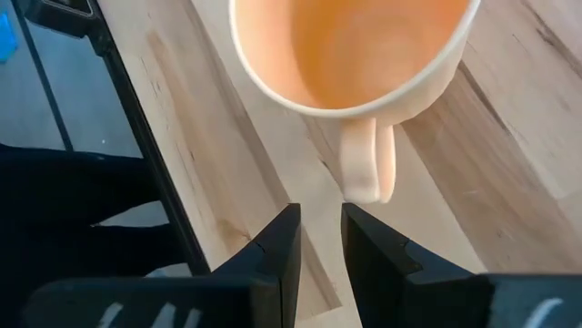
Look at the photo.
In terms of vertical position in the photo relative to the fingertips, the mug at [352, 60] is further up.
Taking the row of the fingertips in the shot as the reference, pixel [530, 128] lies above it.
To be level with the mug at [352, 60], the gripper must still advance 10.3 cm.
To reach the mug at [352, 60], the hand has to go right.
